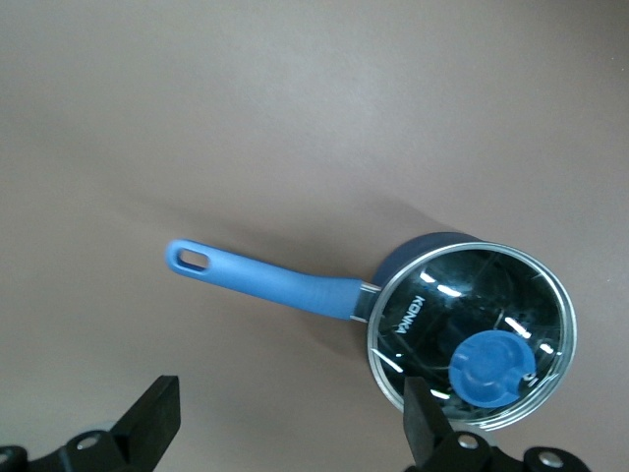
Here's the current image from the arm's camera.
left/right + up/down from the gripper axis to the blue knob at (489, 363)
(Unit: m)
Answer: Right by 0.137 m, then down by 0.038 m.
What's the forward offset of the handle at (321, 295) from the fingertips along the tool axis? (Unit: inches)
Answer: 5.9 in.
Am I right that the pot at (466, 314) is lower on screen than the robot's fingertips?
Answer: No.
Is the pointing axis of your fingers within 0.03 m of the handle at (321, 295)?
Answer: Yes.
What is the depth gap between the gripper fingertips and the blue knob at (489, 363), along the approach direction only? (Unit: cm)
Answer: 11.2 cm.
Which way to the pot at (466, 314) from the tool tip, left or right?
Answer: Right.
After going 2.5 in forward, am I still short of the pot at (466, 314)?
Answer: Yes.
